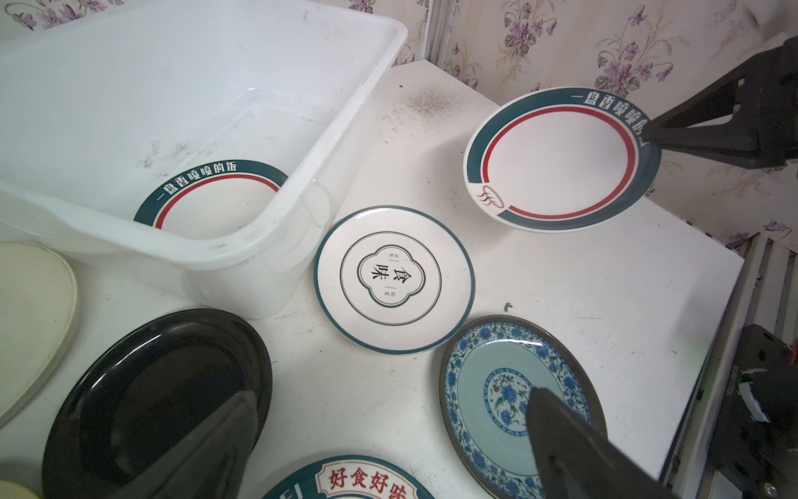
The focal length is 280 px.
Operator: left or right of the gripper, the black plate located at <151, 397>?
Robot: left
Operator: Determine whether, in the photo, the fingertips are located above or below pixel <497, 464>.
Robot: above
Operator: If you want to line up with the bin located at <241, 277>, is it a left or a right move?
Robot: left
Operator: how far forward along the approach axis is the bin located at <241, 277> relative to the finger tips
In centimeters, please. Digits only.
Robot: 11.2
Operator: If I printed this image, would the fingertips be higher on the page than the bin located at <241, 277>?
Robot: no
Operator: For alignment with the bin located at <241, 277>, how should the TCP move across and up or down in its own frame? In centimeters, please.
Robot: 10.8 left, then 2.2 down
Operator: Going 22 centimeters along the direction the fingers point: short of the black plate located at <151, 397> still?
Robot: no
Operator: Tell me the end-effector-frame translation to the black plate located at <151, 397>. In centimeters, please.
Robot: 19.8 left, then 12.0 down, then 9.5 forward
